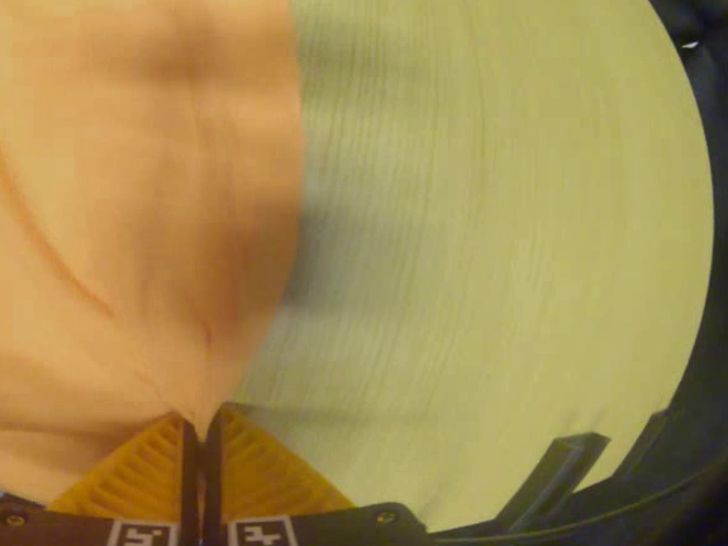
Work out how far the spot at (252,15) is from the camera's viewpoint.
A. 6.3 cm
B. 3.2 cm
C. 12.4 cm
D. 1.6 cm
C
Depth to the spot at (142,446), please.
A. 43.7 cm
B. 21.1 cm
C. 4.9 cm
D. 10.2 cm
D
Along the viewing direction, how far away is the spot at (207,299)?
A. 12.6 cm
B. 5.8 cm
A
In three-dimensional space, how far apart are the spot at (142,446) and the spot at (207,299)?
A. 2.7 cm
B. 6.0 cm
B
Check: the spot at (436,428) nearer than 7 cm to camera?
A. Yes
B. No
B
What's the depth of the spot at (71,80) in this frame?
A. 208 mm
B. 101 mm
B
